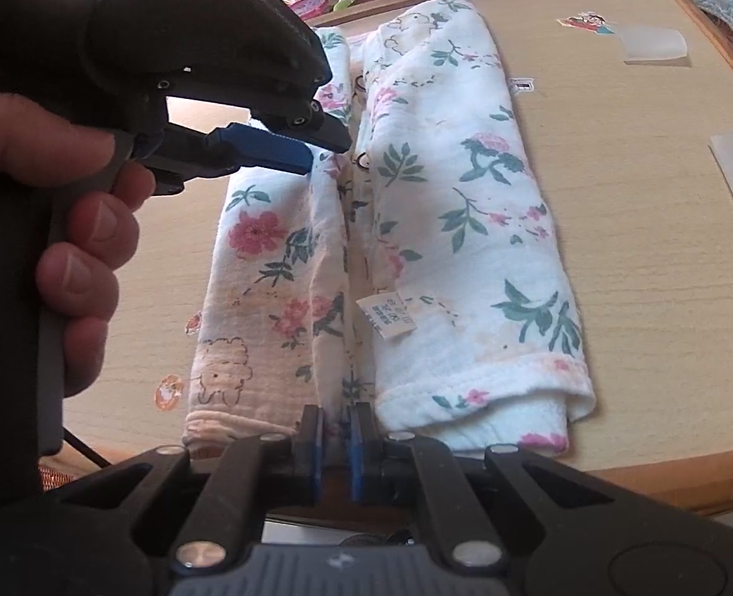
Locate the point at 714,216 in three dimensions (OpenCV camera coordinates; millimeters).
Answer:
(158, -37, 168)

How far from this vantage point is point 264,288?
0.721ft

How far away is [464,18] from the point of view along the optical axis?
0.956 feet

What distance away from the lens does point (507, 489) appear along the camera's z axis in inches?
3.01

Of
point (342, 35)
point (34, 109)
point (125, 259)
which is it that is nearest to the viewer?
point (34, 109)

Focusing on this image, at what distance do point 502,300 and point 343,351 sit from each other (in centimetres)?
6.2

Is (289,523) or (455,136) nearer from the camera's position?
(289,523)

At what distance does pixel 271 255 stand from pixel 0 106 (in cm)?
15.9

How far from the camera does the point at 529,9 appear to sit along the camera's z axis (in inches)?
11.26

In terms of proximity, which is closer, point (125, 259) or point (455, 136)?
point (125, 259)

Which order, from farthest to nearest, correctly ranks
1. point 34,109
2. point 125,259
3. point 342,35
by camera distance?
point 342,35, point 125,259, point 34,109

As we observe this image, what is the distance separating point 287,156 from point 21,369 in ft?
0.522

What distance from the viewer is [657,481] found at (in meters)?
0.129

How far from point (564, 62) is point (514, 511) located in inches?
10.64

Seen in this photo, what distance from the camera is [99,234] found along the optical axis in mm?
112

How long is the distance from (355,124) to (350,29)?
147mm

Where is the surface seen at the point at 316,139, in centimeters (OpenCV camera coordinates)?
(-2.0, -6.5, 18.7)

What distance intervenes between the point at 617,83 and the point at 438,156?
0.127 metres

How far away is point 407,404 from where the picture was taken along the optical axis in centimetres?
15.7

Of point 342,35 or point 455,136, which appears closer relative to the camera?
point 455,136

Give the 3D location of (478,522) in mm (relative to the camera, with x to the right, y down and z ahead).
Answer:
(17, 34, 65)

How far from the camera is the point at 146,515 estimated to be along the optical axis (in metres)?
0.061

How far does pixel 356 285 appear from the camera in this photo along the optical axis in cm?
19.8
